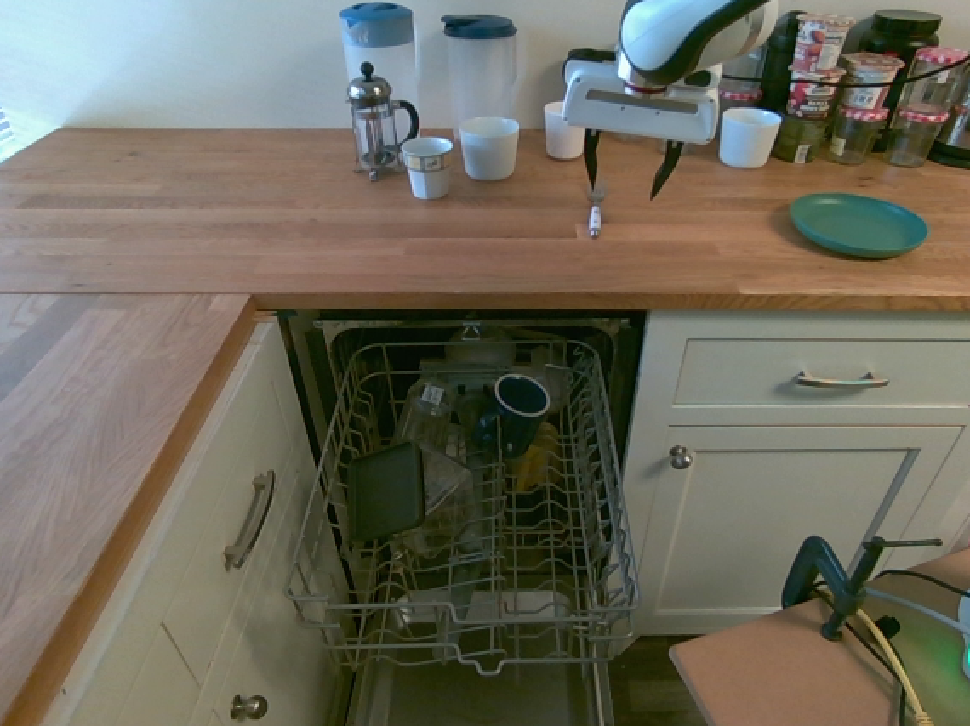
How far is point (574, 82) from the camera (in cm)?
85.6
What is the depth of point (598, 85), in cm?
85.3
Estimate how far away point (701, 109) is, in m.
0.846
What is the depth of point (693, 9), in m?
0.625
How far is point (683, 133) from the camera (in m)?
0.873
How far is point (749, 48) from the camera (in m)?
0.723
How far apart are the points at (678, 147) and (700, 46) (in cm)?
24.8
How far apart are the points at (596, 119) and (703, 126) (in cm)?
13.6
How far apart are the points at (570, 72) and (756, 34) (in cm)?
23.8
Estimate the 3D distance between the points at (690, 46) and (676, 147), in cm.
25.4
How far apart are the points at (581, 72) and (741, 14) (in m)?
0.270
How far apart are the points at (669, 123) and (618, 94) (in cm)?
7.6
